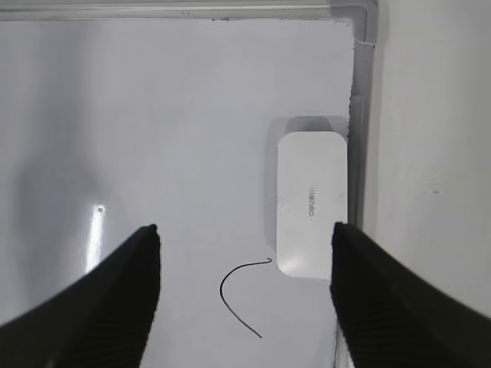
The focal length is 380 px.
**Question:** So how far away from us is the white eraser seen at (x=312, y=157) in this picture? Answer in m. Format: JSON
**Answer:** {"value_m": 0.340}

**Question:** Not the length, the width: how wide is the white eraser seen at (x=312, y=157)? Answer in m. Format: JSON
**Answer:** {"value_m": 0.062}

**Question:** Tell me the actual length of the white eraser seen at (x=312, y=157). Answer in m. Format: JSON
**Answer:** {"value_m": 0.130}

